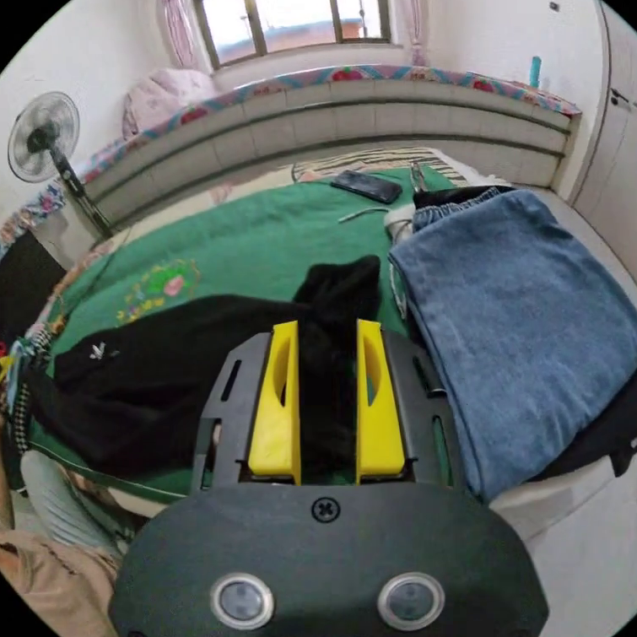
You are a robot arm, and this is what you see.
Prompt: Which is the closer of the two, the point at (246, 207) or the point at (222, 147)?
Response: the point at (246, 207)

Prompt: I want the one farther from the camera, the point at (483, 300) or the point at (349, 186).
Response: the point at (349, 186)

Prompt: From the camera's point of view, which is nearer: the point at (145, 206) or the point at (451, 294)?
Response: the point at (451, 294)

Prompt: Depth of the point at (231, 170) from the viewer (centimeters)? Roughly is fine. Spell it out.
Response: one hundred twenty-six centimetres

